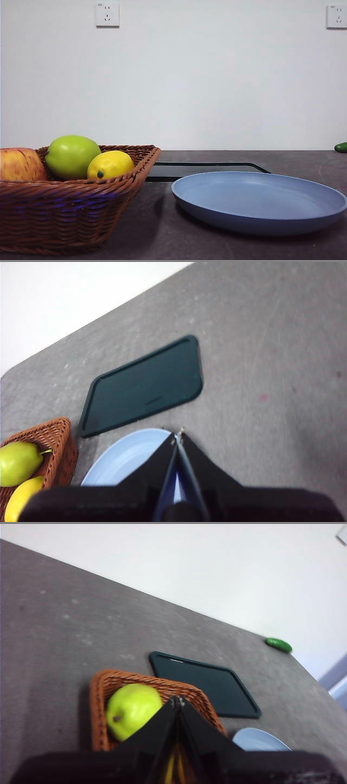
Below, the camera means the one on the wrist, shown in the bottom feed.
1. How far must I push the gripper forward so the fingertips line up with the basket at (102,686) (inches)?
Approx. 6.4 in.
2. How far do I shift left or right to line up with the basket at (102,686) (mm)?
Left: 94 mm.
